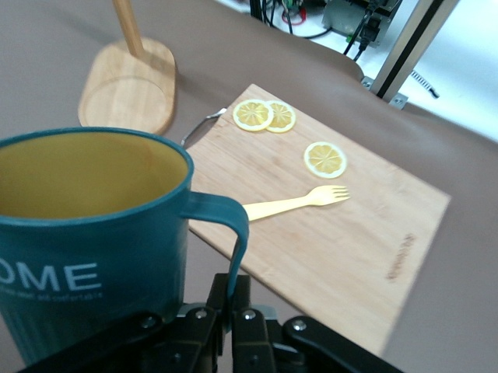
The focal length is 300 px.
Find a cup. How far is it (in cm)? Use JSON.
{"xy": [85, 241], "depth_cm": 8.4}
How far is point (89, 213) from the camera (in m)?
0.134
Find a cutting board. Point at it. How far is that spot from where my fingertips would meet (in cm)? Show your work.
Where the fingertips would meet: pixel (232, 303), depth: about 16.4 cm
Cutting board: pixel (342, 241), depth: about 36.7 cm
Ahead = object depth - fingertip depth = 36.7 - 16.4 = 20.3 cm
Right of the fingertips: about 12.2 cm
Down from the fingertips: about 0.1 cm
Straight-line distance = sqrt(ahead^2 + right^2 + down^2) = sqrt(20.3^2 + 12.2^2 + 0.1^2) = 23.7 cm
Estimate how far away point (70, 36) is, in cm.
52.4
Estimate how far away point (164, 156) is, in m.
0.128
